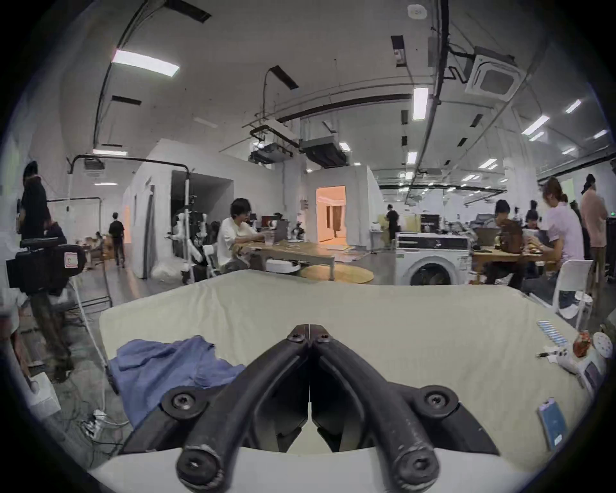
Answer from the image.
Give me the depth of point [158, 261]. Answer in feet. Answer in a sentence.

From the viewpoint of this photo, point [158, 261] is 9 feet away.

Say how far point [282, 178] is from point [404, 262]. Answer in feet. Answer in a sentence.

Going straight from point [282, 178] to point [404, 262] covers 20 feet.

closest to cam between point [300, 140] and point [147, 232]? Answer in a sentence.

Looking at point [300, 140] and point [147, 232], the camera sits closer to point [147, 232].

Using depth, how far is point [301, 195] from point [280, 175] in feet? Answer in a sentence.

In the real scene, point [301, 195] and point [280, 175] are separated by 4 feet, point to point.

